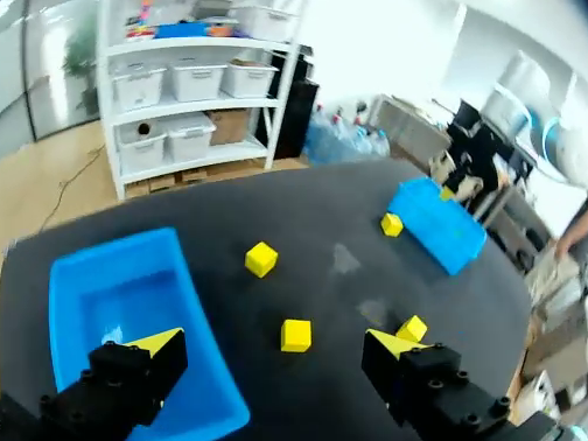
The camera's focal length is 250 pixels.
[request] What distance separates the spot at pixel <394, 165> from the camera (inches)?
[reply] 30.3 in
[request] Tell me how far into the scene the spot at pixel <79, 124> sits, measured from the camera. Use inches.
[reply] 70.8 in
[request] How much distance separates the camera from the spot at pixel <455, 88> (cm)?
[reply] 272.1 cm
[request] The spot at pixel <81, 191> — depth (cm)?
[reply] 122.7 cm
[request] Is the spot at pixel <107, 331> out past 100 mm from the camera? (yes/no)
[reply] Yes
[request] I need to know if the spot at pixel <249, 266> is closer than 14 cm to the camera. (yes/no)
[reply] No
